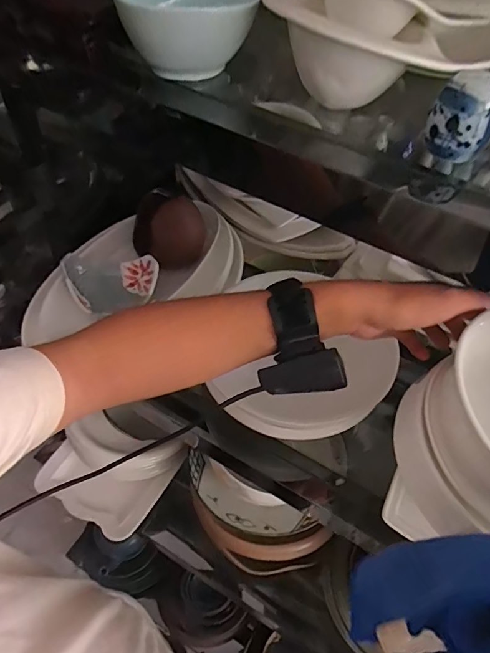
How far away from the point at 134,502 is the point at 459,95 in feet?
2.64

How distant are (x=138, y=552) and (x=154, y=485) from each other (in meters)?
0.40

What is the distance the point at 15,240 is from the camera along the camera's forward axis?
138.1cm

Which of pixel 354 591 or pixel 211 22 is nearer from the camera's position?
pixel 354 591

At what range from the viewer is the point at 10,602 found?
240 millimetres

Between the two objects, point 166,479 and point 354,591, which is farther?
point 166,479

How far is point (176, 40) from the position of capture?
0.38 metres

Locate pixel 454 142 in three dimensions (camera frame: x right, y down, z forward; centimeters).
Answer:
(15.4, -13.3, 32.6)

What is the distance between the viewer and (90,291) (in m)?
0.62

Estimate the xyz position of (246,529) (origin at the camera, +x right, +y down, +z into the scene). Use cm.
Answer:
(0.2, 31.5, 63.4)

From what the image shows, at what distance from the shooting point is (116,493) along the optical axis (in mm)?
826

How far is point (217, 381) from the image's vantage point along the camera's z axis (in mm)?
503

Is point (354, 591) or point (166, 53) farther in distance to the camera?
point (166, 53)

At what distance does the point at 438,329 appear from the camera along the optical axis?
0.42 metres

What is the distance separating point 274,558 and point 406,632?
49.1 cm

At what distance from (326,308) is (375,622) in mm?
221

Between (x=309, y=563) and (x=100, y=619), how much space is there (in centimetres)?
47.3

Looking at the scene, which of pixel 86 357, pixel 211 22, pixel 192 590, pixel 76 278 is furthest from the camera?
pixel 192 590

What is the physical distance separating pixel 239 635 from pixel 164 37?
1.27 m

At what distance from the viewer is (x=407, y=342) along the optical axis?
0.42m

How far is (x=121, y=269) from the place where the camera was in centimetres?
64.6

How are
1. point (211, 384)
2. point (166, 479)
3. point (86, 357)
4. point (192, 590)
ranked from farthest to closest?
point (192, 590), point (166, 479), point (211, 384), point (86, 357)

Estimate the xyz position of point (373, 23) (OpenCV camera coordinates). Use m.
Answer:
(0.101, -0.237, 0.362)
